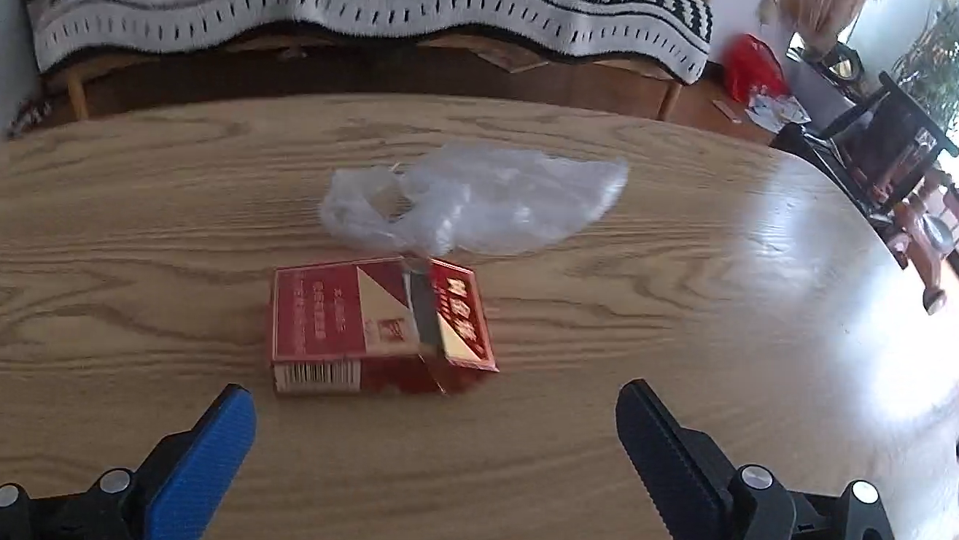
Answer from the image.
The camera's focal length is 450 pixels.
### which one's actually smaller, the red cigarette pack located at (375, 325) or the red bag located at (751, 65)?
the red cigarette pack

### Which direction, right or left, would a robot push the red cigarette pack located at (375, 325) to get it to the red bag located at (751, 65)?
right

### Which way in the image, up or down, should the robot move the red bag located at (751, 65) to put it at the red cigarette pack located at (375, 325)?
down

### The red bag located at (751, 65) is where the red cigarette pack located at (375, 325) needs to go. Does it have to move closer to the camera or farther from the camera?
farther

